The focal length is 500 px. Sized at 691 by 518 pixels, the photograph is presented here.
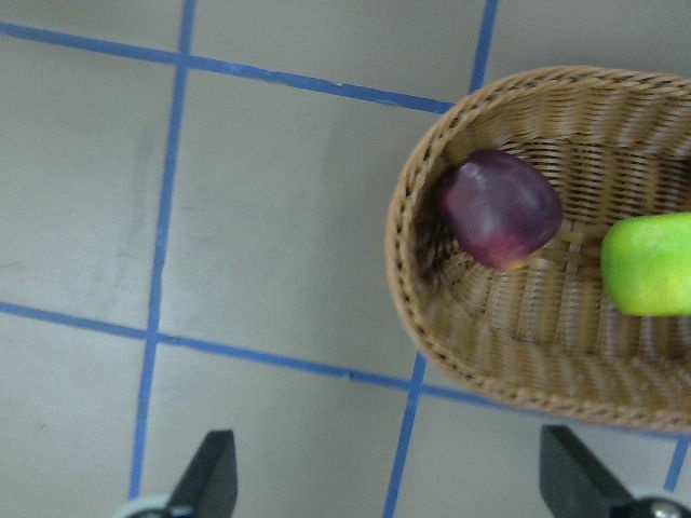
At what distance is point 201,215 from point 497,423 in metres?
0.314

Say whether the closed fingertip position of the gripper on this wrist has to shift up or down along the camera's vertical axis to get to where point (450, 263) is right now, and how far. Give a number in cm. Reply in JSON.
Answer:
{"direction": "up", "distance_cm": 5.4}

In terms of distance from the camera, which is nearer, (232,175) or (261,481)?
(232,175)

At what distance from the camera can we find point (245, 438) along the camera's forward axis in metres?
0.457

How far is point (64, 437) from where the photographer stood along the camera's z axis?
18.42 inches

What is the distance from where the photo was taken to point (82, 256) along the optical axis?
439 millimetres

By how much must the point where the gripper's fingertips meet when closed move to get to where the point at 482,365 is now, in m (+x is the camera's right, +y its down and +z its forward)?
(0.087, 0.021, 0.210)

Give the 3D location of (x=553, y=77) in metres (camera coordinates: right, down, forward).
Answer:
(0.136, -0.120, 0.331)

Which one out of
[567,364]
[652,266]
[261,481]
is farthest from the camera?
[261,481]

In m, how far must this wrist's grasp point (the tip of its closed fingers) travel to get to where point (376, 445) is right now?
0.310

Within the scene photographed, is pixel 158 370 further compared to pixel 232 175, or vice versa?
pixel 158 370

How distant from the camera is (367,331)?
43.4 cm

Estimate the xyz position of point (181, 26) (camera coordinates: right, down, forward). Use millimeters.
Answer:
(-133, -187, 403)

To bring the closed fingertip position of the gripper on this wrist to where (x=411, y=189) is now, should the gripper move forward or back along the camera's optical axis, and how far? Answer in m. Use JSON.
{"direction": "forward", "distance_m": 0.184}

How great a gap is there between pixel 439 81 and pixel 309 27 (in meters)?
0.112

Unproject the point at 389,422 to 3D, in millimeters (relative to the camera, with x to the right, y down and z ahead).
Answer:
(37, 145, 446)

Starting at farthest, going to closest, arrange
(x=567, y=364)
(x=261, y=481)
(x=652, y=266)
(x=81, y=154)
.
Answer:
1. (x=261, y=481)
2. (x=81, y=154)
3. (x=567, y=364)
4. (x=652, y=266)

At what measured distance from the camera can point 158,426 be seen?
1.509 feet

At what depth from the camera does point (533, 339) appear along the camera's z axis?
1.352ft

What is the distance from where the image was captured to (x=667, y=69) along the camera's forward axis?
38.7 centimetres

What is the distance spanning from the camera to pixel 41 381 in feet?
1.509

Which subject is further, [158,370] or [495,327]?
[158,370]

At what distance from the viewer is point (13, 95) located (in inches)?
16.54

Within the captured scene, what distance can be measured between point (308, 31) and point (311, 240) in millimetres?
167

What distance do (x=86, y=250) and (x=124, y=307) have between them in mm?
58

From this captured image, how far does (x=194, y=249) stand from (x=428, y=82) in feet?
0.781

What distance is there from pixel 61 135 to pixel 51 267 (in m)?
0.115
